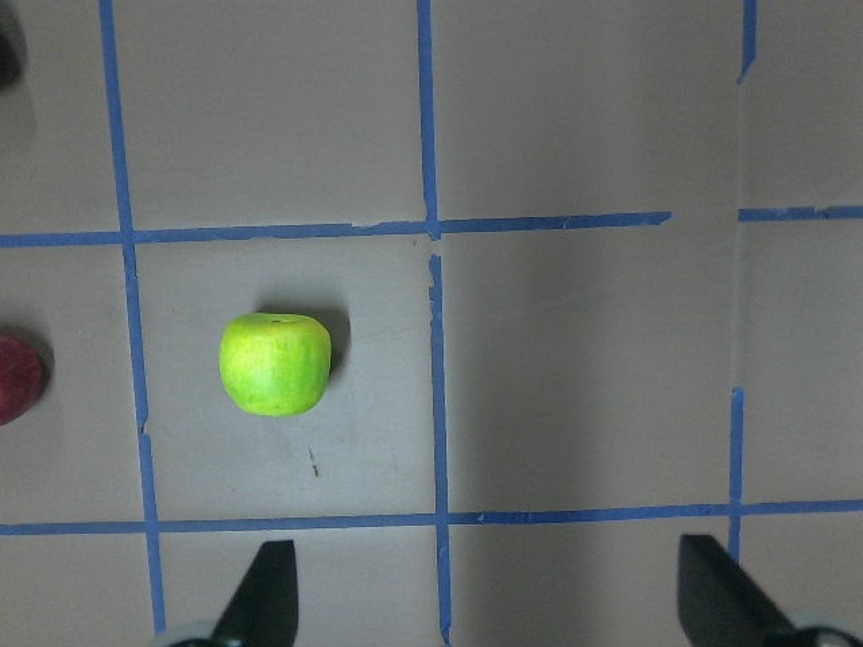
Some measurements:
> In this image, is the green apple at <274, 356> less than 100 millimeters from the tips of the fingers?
no
